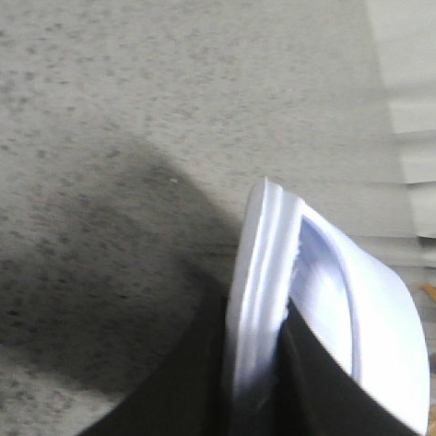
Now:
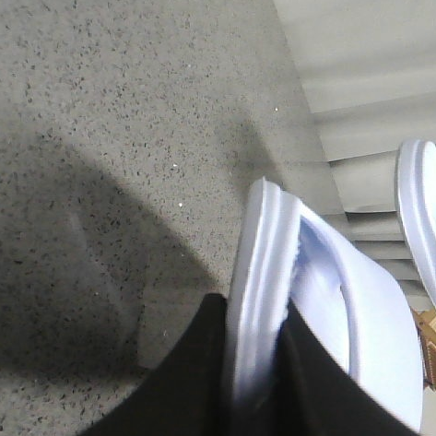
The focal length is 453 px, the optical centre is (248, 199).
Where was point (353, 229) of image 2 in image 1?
[425, 254]
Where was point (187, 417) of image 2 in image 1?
on the gripper
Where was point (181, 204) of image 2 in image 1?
hidden
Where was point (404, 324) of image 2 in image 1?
moved
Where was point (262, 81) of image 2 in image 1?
[350, 101]
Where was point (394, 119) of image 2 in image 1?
out of view
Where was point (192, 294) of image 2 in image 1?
hidden
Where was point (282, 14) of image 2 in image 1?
[374, 31]
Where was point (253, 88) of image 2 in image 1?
[341, 108]
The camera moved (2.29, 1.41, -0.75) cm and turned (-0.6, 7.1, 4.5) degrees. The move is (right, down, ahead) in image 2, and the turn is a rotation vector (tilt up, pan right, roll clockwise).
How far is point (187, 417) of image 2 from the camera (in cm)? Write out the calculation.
Same point in image 1: it moves with the camera, so can't triangulate
Estimated depth ~ 6.5 cm
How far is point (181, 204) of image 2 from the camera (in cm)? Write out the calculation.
Same point in image 1: hidden, so can't triangulate
Estimated depth ~ 31.7 cm
